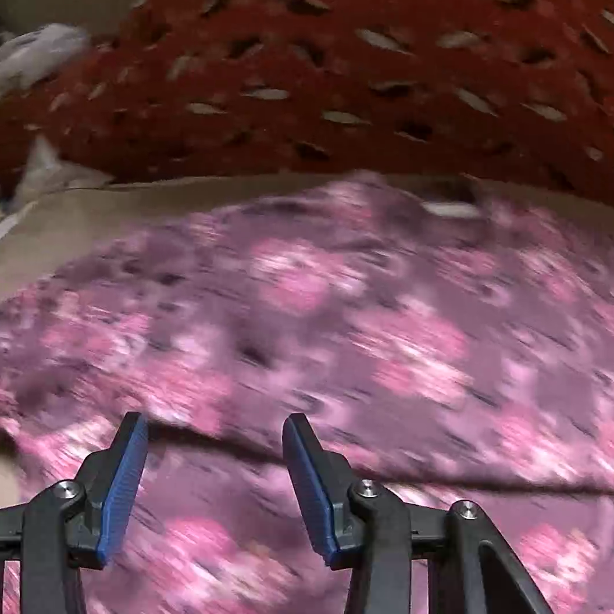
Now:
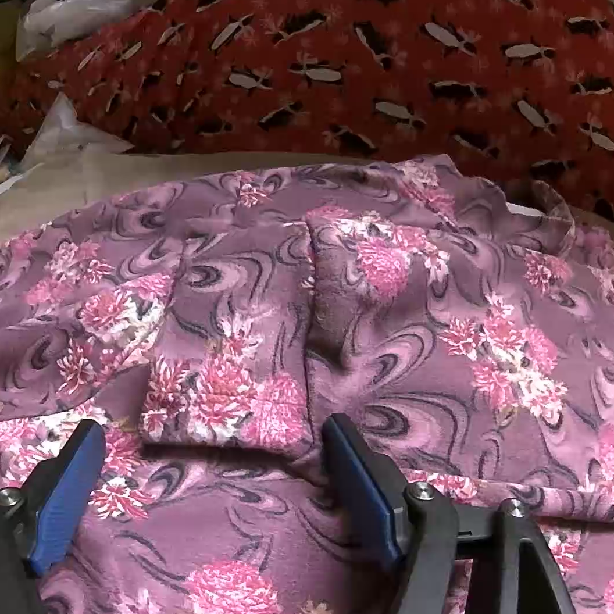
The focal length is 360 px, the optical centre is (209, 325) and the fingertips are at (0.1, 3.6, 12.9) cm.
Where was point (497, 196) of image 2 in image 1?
[416, 206]
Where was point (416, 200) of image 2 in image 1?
[342, 222]
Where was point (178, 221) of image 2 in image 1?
[153, 266]
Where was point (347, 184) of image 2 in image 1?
[286, 213]
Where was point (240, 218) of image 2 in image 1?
[201, 257]
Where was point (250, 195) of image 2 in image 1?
[207, 236]
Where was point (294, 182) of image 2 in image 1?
[243, 218]
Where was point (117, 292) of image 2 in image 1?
[111, 333]
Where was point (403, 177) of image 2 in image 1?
[333, 201]
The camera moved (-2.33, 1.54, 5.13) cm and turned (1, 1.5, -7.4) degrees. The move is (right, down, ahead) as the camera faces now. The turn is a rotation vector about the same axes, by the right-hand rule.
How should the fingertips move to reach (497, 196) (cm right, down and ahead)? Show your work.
Match in image 1: (416, 206)
Lens distortion: too large to triangulate
Depth by eye ≈ 14.0 cm
Right of the camera ≈ 15.8 cm
Down from the camera ≈ -7.1 cm
Offset = (right, down, depth) - fingertips = (15.8, -7.1, 14.0) - (0.1, 3.6, 12.9) = (15.7, -10.7, 1.1) cm
Between the fingers? no
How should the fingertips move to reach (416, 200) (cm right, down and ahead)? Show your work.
Match in image 1: (342, 222)
Lens distortion: too large to triangulate
Depth by eye ≈ 15.6 cm
Right of the camera ≈ 10.7 cm
Down from the camera ≈ -6.5 cm
Offset = (right, down, depth) - fingertips = (10.7, -6.5, 15.6) - (0.1, 3.6, 12.9) = (10.6, -10.1, 2.7) cm
Between the fingers? no
